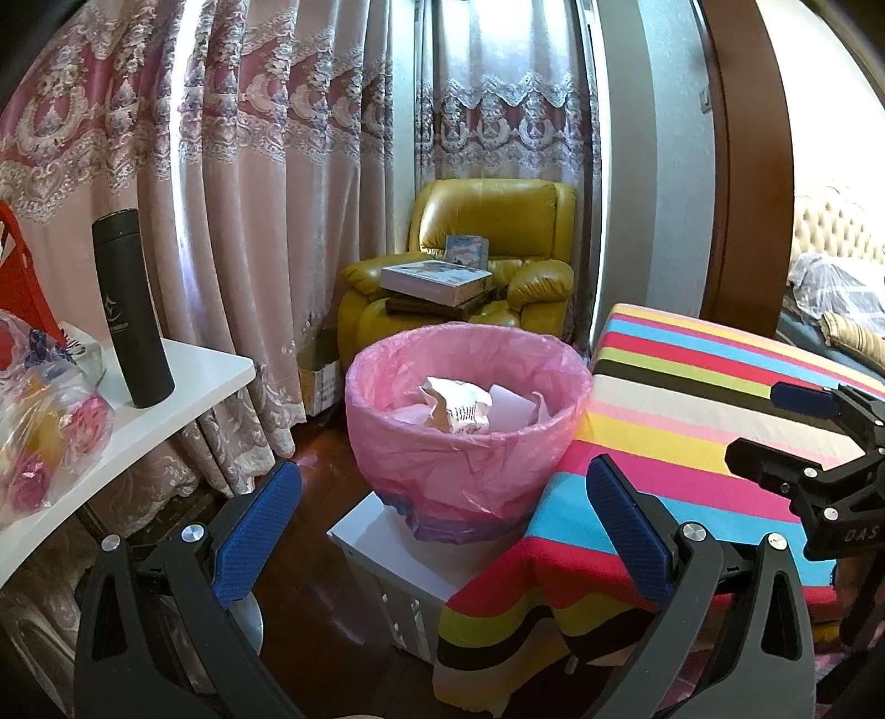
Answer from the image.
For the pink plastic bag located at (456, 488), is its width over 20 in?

no

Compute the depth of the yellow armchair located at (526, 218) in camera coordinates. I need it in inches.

58.2 in

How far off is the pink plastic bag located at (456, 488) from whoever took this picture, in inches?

9.5 in

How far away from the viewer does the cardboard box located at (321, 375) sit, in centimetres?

127.3 cm

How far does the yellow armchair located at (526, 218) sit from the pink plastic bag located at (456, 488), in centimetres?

151.2 cm

